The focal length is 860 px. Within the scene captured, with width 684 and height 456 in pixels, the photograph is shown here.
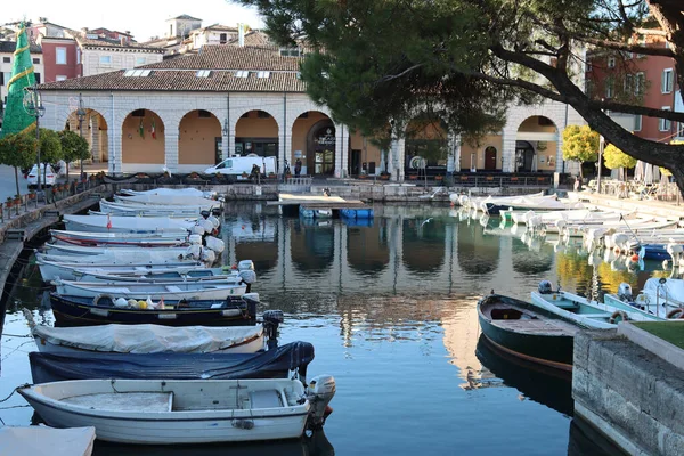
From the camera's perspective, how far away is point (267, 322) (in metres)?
15.5

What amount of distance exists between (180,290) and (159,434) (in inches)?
318

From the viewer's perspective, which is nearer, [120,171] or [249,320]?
[249,320]

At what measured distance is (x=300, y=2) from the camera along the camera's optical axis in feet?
43.7

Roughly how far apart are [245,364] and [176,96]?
39.2m

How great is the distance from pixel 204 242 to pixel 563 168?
30.1 meters

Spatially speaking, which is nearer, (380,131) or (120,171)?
(380,131)

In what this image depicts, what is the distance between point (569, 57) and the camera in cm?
1466

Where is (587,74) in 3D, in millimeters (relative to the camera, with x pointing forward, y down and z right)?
(16062, -2870, 4598)

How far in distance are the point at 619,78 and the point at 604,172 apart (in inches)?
1522

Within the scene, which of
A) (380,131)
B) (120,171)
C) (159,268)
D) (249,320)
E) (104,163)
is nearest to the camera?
(380,131)

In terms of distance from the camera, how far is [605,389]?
11805 millimetres

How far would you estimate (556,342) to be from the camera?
15.1 metres

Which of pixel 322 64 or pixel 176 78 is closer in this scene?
pixel 322 64

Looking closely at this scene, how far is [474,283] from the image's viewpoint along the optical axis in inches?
968

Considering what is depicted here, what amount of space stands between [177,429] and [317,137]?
44124mm

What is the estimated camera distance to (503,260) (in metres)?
28.8

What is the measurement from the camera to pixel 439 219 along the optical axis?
40.4 meters

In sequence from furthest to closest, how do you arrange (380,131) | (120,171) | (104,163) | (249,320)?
(104,163)
(120,171)
(249,320)
(380,131)

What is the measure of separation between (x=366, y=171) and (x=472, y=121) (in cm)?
3792

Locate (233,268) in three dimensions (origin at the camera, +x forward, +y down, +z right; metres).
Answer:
(21.12, 1.00, -2.68)

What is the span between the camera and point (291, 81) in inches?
2039

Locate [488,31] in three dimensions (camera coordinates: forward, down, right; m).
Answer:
(12.80, -2.93, 2.18)
